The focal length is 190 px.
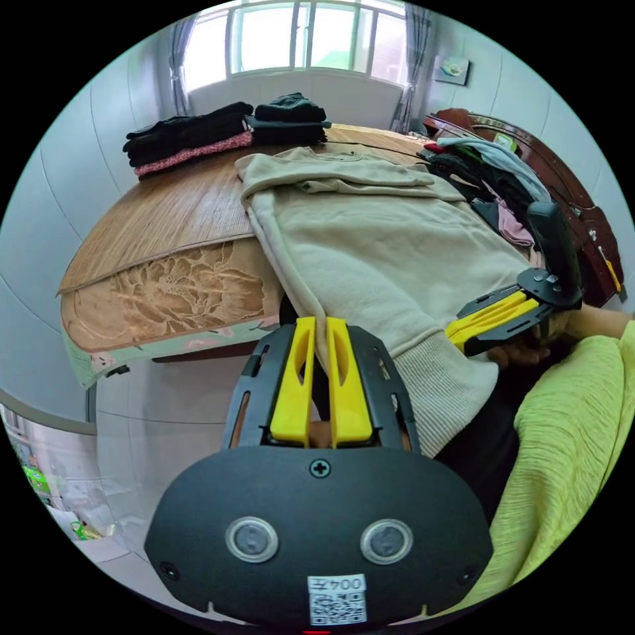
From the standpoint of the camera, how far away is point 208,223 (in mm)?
319

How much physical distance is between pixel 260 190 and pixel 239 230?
118mm

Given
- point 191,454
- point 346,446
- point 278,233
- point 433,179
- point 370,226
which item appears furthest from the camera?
point 191,454

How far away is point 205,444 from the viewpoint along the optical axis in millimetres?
626

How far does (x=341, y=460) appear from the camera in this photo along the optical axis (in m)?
0.049

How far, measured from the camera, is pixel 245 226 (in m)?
0.310

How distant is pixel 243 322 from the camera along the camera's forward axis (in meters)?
0.404

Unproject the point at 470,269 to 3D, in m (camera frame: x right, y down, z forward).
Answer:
(0.327, -0.116, 0.315)

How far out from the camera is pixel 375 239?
31.4 cm

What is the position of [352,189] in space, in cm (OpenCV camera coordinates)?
(7.7, -31.2, 36.6)

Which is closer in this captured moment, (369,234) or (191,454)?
(369,234)

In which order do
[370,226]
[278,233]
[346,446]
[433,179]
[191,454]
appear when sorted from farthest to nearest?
[191,454] > [433,179] > [370,226] > [278,233] > [346,446]

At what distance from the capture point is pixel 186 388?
735mm

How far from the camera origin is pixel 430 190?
0.427 m

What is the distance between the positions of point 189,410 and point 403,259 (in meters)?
0.998

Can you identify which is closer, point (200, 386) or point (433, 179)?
point (433, 179)

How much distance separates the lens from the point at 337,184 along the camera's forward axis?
0.354 m

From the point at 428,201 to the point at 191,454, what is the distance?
129.9 cm

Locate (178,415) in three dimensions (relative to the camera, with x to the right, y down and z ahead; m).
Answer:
(-0.666, 0.438, 0.669)

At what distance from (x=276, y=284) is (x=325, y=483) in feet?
1.119

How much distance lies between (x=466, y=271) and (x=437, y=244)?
3.36 inches

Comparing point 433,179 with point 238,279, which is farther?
point 433,179

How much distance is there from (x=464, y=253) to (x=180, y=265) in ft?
1.989
